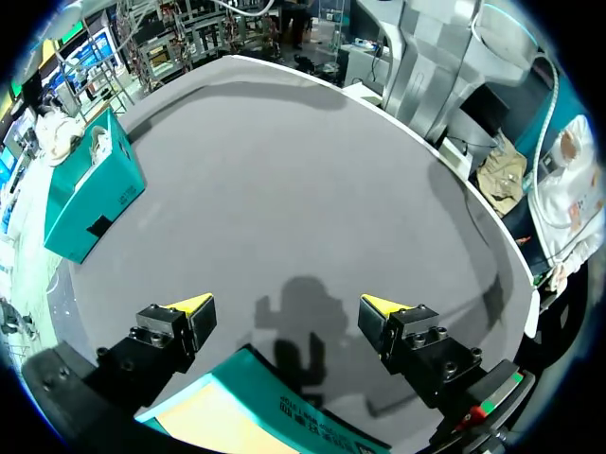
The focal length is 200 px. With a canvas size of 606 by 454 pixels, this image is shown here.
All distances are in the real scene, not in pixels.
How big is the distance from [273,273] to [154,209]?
0.286 meters

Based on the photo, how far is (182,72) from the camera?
2.007 m

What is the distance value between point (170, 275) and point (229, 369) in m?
0.208

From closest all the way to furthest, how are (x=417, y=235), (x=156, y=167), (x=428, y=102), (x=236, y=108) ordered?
(x=417, y=235) < (x=156, y=167) < (x=236, y=108) < (x=428, y=102)

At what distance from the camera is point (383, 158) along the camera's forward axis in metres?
0.408

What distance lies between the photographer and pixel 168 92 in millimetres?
569

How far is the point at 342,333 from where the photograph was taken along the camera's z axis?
0.877ft

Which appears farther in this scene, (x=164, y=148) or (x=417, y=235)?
(x=164, y=148)

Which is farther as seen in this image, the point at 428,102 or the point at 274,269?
the point at 428,102

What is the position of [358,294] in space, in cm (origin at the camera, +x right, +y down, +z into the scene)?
(9.6, 10.7, 29.2)

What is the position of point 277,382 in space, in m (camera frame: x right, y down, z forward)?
(-0.027, 0.222, 0.221)

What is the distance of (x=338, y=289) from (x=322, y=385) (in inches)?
6.26

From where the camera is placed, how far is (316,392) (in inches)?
8.93

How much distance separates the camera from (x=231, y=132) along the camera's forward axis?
43.1cm

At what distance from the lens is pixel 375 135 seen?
0.441 m

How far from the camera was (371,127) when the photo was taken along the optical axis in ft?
1.494

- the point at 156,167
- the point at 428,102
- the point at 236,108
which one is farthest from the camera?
the point at 428,102

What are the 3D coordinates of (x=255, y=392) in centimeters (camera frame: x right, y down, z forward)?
(-4.4, 17.5, 15.5)

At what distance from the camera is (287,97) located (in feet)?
1.640

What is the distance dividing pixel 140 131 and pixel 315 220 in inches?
25.27

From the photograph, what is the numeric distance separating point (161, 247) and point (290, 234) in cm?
24.4

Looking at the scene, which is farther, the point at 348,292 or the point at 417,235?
the point at 417,235

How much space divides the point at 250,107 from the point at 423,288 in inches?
23.51
